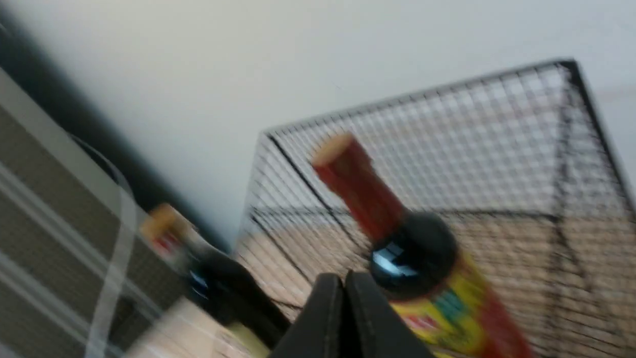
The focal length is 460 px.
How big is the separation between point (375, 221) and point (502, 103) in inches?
10.51

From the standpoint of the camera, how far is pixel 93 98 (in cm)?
98.2

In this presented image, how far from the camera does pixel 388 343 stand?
3.15 inches

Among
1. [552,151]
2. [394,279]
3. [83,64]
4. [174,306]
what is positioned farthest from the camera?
[174,306]

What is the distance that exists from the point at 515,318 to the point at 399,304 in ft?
0.84

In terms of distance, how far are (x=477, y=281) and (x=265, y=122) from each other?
0.48 meters

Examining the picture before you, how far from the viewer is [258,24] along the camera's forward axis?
0.58 metres

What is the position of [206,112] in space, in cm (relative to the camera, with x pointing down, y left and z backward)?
(-11.1, 18.7, -78.5)

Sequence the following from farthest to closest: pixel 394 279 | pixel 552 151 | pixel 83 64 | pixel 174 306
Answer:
1. pixel 174 306
2. pixel 83 64
3. pixel 552 151
4. pixel 394 279

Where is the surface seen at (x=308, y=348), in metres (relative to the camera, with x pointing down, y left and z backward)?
(0.029, 0.002, -0.079)

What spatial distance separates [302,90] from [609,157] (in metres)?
0.38

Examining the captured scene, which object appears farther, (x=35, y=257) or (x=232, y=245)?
(x=232, y=245)

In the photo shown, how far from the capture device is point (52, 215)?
3.070 feet

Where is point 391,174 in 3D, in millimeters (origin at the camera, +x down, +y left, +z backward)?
(-6, -102, -637)

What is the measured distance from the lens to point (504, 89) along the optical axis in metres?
0.45

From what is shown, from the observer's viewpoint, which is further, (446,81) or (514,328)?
(446,81)

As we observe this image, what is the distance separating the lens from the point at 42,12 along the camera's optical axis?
844 mm

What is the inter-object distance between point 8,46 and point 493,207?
108.0 centimetres

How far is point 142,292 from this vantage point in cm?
101.1

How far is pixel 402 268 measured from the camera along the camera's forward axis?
0.906 ft

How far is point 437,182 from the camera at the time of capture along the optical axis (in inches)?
23.58

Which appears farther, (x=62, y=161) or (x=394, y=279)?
(x=62, y=161)

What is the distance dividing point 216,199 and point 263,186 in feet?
0.57
